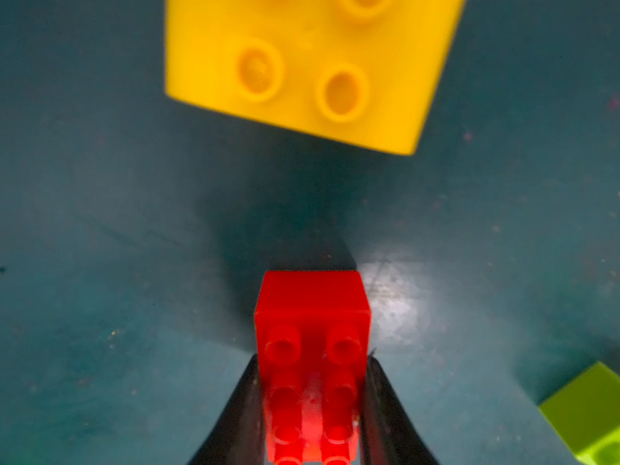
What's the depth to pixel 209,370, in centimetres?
approx. 10.4 centimetres
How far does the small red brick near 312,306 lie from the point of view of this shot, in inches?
approx. 2.9 inches
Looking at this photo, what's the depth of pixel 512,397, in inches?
approx. 4.4 inches
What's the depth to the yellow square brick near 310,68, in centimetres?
approx. 4.7 centimetres
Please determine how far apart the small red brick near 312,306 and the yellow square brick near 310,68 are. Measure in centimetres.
approx. 5.5 centimetres
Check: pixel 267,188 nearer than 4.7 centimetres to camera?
no
